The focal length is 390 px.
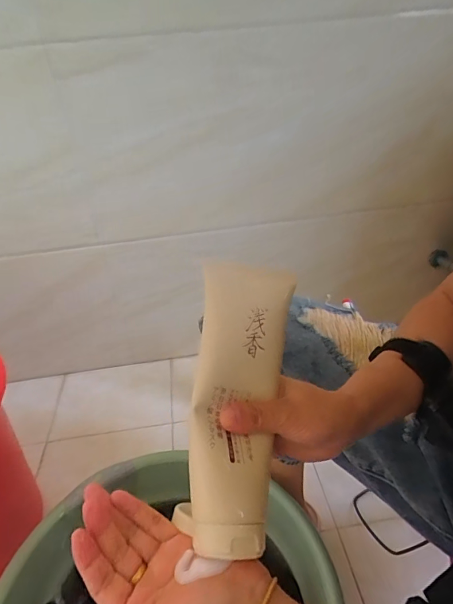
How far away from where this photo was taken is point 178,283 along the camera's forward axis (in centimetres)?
102.5

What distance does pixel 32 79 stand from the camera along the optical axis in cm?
74.7

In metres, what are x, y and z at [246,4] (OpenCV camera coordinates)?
(0.042, -0.635, 0.833)

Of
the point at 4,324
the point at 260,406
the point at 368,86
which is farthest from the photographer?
the point at 4,324

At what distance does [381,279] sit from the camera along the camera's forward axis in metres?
1.103

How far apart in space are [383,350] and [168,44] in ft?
2.334

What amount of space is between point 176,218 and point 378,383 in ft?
2.331

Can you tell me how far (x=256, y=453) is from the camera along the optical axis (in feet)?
0.906

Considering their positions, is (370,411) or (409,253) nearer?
(370,411)

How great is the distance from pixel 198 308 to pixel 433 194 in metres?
0.701

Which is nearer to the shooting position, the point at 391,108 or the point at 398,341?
the point at 398,341

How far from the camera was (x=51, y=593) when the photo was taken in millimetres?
576

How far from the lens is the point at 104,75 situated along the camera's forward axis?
0.742 metres

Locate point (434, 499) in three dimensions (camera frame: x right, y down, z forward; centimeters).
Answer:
(23.2, 22.0, 43.6)

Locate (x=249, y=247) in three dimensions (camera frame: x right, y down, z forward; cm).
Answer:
(5.9, -14.2, 101.5)

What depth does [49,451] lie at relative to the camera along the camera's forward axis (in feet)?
2.945

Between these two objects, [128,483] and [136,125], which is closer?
[128,483]

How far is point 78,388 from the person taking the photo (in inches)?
42.30

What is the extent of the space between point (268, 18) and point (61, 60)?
1.343ft

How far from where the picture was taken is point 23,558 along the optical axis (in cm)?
54.2

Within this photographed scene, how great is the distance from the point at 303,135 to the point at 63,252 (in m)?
0.636

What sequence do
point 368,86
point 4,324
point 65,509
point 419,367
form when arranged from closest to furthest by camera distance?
point 419,367, point 65,509, point 368,86, point 4,324

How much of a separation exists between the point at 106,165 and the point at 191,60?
280mm
